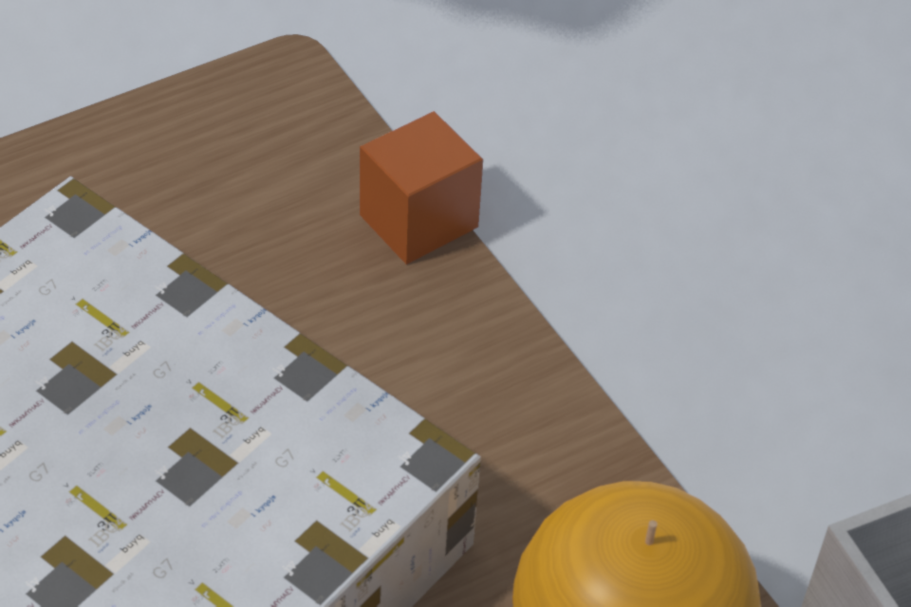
What's nearer the camera in this picture, the point at column 158, row 103 or the point at column 222, row 545?
(A) the point at column 158, row 103
(B) the point at column 222, row 545
Answer:
(B) the point at column 222, row 545
Tell me if the block seen at column 419, row 187 is beyond 180 cm from the camera.
(A) No
(B) Yes
Answer:
(A) No
Could you estimate how far the point at column 369, row 195 is from the camera?
(A) 77.9 cm
(B) 47.2 cm
Answer:
(A) 77.9 cm
What is the true 3D distance from the block seen at column 419, row 187 to the point at column 222, row 545?
(A) 65.4 cm
(B) 10.0 cm
(C) 18.7 cm
(D) 35.0 cm
Answer:
(C) 18.7 cm
In this picture, how far from the camera is the point at column 288, row 444?
(A) 128.2 cm
(B) 251.9 cm
(C) 65.2 cm
Answer:
(C) 65.2 cm
How much distance separates the camera from the point at column 111, row 481?
(A) 220.2 cm
(B) 408.7 cm
(C) 64.0 cm
(D) 118.7 cm
Answer:
(C) 64.0 cm
